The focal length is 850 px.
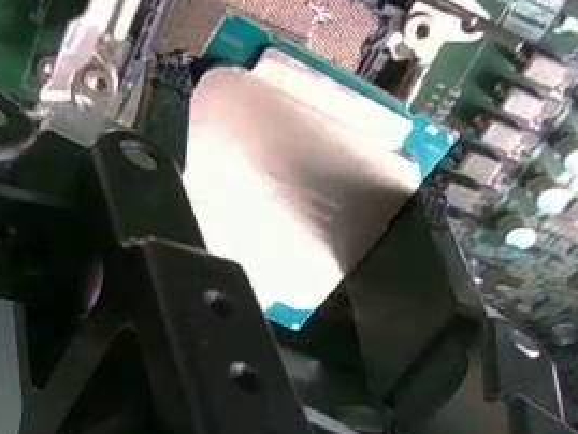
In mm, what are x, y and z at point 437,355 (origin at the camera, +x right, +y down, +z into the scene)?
(22, 21, 131)

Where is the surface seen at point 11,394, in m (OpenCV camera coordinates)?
(-0.073, 0.046, 0.218)

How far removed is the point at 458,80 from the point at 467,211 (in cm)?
4.1

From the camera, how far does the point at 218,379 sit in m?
0.077

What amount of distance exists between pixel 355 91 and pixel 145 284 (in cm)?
6.9

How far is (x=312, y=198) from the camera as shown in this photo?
15.1 cm

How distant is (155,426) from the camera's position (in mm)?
77

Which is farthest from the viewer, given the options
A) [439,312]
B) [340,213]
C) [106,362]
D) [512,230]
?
[512,230]

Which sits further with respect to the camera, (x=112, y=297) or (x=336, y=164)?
(x=336, y=164)

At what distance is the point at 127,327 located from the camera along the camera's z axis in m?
0.087

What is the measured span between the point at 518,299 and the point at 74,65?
0.153 metres

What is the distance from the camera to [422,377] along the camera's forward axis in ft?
0.432

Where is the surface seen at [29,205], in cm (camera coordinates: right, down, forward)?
(-3.2, -0.1, 10.2)

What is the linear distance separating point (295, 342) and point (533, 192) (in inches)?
3.50

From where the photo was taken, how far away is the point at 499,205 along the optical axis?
0.251 m

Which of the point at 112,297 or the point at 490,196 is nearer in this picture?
the point at 112,297

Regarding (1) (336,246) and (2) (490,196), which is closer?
(1) (336,246)

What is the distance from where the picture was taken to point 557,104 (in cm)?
23.2

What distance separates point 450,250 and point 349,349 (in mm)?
142

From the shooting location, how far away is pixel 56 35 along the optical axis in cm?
21.9

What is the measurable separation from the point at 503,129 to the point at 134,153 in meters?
0.141

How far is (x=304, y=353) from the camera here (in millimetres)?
282

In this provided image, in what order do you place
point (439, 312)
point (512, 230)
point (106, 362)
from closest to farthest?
point (106, 362) < point (439, 312) < point (512, 230)
